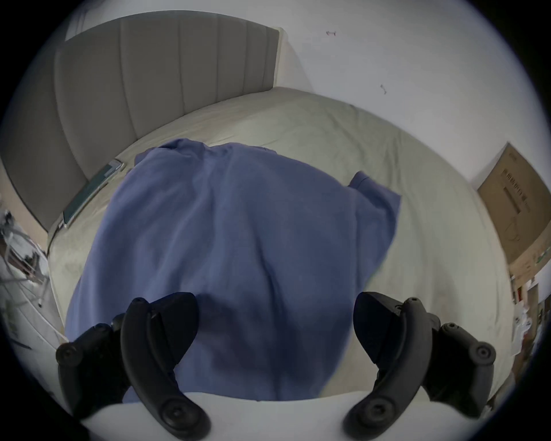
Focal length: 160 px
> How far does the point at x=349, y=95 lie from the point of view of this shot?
Looks like 64 centimetres.
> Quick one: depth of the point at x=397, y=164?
Roughly 30 centimetres.
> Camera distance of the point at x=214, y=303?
The depth is 12 centimetres.
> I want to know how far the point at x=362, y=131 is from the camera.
About 38 centimetres.
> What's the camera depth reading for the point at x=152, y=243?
14 centimetres or so.
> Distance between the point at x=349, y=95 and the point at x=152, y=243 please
About 100 centimetres apart.
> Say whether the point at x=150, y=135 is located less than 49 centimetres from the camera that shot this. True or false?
true
